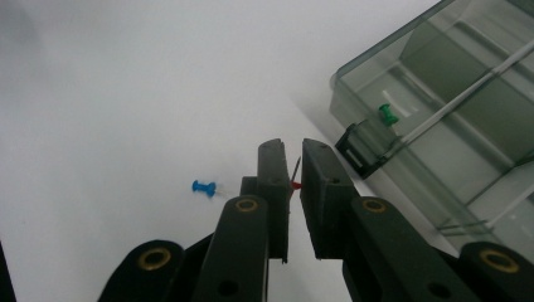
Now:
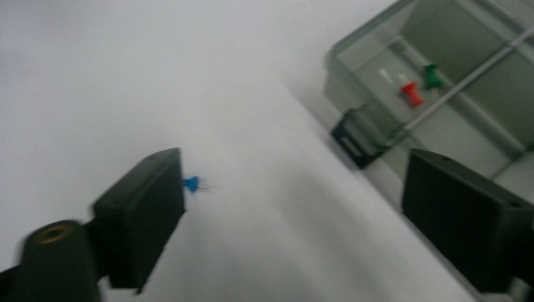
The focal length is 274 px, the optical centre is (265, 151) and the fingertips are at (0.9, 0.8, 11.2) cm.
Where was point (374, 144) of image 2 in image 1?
[374, 155]
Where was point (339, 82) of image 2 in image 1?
[343, 101]
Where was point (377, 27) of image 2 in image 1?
[377, 53]
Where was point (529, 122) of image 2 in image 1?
[515, 139]
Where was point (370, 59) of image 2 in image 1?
[372, 82]
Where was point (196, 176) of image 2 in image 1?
[214, 182]
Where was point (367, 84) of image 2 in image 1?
[368, 103]
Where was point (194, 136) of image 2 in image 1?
[213, 147]
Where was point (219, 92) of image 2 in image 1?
[236, 108]
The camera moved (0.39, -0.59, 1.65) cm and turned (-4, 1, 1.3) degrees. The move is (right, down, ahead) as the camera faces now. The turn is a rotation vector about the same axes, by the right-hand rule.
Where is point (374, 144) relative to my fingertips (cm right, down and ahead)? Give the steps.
Match in image 1: (374, 155)
Lens distortion: small
Without the rotation = (374, 155) rotated by (4, -1, -1.3) degrees = (369, 133)
Parallax in y = 133 - 144 = -11 px
Pixels from centre = 133 - 151 = -18 px
Depth = (focal length * move down - pixels from centre * move ahead) / parallax = (274 * (-0.59) - (-18) * 1.65) / (-11) = (-161.66 - (-29.7)) / (-11) = -131.96 / (-11) = 12.0 cm
Right of the camera = (x - centre x) * depth / focal length = (374 - 265) * 12.0 / 274 = 4.8 cm
Down from the camera = (y - centre y) * depth / focal length = (144 - 151) * 12.0 / 274 = -0.3 cm
From the fingertips = (right, down, depth) - fingertips = (4.8, -0.3, 12.0) - (0.9, 0.8, 11.2) = (3.9, -1.1, 0.8) cm
Between the fingers? maybe
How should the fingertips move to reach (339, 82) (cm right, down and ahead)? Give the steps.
Match in image 1: (343, 101)
Lens distortion: small
Without the rotation = (343, 101) rotated by (4, -1, -1.3) degrees = (338, 80)
Parallax in y = 80 - 82 = -2 px, too small to triangulate
Depth by eye ~ 12.9 cm
Right of the camera = (x - centre x) * depth / focal length = (339 - 265) * 12.9 / 274 = 3.5 cm
Down from the camera = (y - centre y) * depth / focal length = (82 - 151) * 12.9 / 274 = -3.2 cm
From the fingertips = (right, down, depth) - fingertips = (3.5, -3.2, 12.9) - (0.9, 0.8, 11.2) = (2.6, -4.0, 1.7) cm
Between the fingers? no
